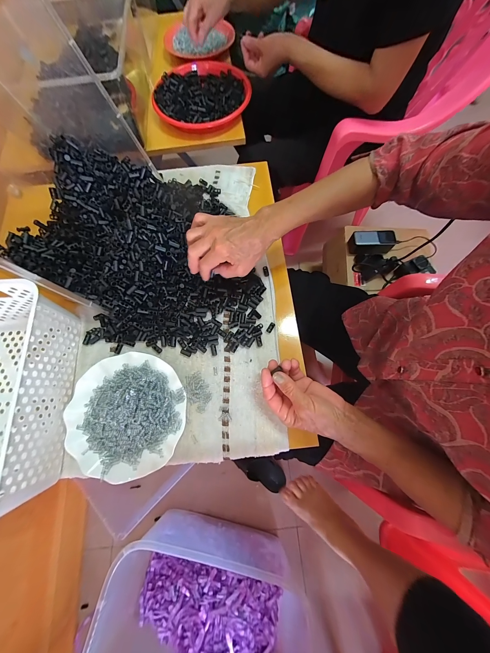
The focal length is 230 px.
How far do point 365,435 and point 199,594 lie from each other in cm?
70.8

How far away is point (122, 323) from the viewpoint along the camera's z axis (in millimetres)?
394

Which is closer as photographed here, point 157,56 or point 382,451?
point 382,451

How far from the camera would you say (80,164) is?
0.402 metres

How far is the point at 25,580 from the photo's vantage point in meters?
0.541

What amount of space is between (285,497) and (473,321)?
582mm

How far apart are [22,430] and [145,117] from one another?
29.30 inches

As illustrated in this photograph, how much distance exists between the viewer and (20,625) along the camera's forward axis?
0.522 metres

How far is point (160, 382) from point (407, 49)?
76.8 centimetres

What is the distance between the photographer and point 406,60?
44.7 centimetres

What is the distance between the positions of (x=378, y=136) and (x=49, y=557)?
1371 mm

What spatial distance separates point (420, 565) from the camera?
57.1 cm

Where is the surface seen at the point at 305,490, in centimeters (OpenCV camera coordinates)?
(16.0, 43.0, 59.5)

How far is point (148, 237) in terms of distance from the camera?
39.2 centimetres

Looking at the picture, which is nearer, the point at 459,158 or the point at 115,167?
the point at 459,158

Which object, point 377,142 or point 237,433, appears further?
point 377,142

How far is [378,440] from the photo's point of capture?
0.314 metres

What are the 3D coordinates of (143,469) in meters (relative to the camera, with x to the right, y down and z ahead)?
(-0.148, 0.209, 0.332)

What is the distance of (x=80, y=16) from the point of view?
2.317ft

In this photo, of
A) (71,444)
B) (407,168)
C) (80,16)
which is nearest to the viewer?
(407,168)

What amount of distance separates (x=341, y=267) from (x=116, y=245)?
676mm

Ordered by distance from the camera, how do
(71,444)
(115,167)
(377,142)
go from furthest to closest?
(377,142)
(115,167)
(71,444)

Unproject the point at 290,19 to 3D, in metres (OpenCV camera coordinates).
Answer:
(0.228, -1.552, 1.144)
